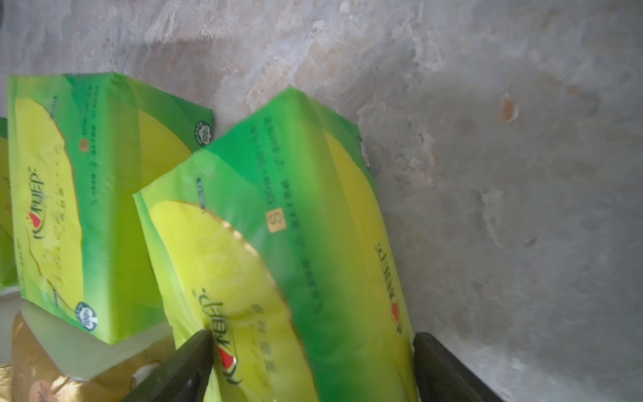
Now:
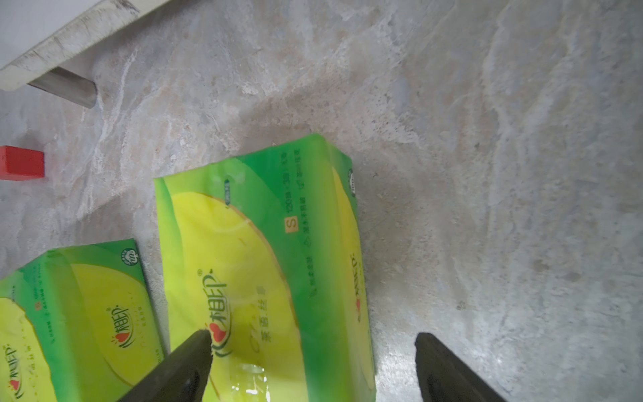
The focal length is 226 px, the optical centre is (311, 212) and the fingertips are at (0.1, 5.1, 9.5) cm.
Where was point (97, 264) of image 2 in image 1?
[167, 125]
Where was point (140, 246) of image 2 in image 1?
[217, 126]
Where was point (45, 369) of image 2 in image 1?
[76, 230]
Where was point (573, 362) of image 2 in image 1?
out of view
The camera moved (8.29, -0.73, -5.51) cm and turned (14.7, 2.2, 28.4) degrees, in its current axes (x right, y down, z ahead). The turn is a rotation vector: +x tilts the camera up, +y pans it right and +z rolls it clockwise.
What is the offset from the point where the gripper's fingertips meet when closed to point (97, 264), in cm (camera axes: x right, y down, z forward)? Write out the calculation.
Same point in image 1: (167, 125)
Lens distortion: small
Corrected for the turn = (167, 125) rotated by (-14.7, -2.2, -28.4) degrees = (148, 263)
Disparity in x = 148 - 97 = 51 px
Pixels from centre = 148 - 311 = -163 px
Depth = (focal length * move right - pixels from centre * move ahead) / disparity = (226 * 8.29 - (-163) * (-5.51)) / 51 = (1873.54 - 898.13) / 51 = 975.41 / 51 = 19.1 cm
Right of the camera ≈ -18.2 cm
Down from the camera ≈ 4.1 cm
Offset = (right, down, depth) - fingertips = (-18.2, 4.1, 19.1) - (0.1, 5.1, 9.5) = (-18.3, -1.0, 9.6) cm
Between the fingers? no
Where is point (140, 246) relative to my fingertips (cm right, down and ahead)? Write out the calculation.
Same point in image 1: (217, 126)
Lens distortion: small
Corrected for the turn = (217, 126) rotated by (-14.7, -2.2, -28.4) degrees = (195, 239)
Disparity in x = 195 - 140 = 55 px
Pixels from centre = 195 - 311 = -116 px
Depth = (focal length * move right - pixels from centre * move ahead) / disparity = (226 * 8.29 - (-116) * (-5.51)) / 55 = (1873.54 - 639.16) / 55 = 1234.38 / 55 = 22.4 cm
Right of the camera ≈ -17.0 cm
Down from the camera ≈ 3.1 cm
Offset = (right, down, depth) - fingertips = (-17.0, 3.1, 22.4) - (0.1, 5.1, 9.5) = (-17.1, -2.0, 12.9) cm
Between the fingers? no
